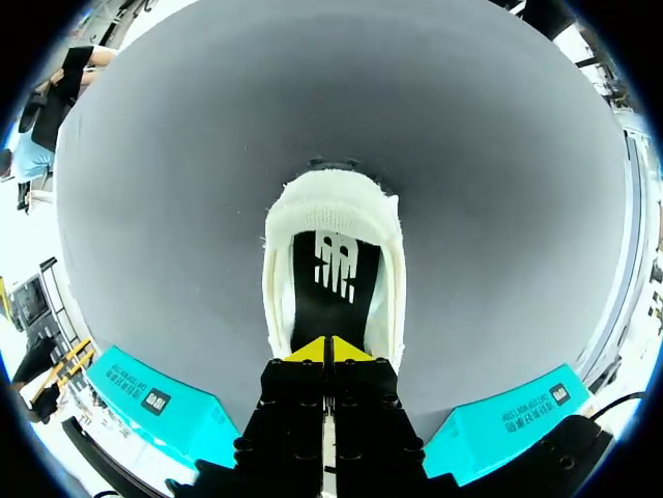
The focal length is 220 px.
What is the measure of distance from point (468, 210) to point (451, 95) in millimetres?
110

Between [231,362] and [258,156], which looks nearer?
[258,156]

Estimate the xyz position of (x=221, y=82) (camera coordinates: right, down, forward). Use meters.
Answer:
(-0.109, -0.171, 0.148)

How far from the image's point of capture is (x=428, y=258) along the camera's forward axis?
7.32 inches

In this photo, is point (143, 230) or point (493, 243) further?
point (143, 230)

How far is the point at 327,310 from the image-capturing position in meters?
0.163

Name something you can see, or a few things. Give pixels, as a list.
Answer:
- shoe (332,213)

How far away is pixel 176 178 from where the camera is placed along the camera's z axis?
0.180 metres

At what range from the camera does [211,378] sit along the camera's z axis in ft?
0.887

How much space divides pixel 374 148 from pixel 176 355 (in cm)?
39.6

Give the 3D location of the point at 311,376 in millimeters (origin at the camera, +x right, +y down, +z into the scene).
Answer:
(-7, 42, 68)

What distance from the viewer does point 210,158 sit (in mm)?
173

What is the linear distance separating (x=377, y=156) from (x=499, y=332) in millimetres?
259

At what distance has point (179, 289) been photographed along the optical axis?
0.221 m

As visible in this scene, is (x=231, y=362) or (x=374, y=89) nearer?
(x=374, y=89)

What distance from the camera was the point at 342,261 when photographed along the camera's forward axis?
5.87 inches

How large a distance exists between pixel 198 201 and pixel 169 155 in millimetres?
71

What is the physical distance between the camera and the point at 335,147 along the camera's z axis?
0.165 metres
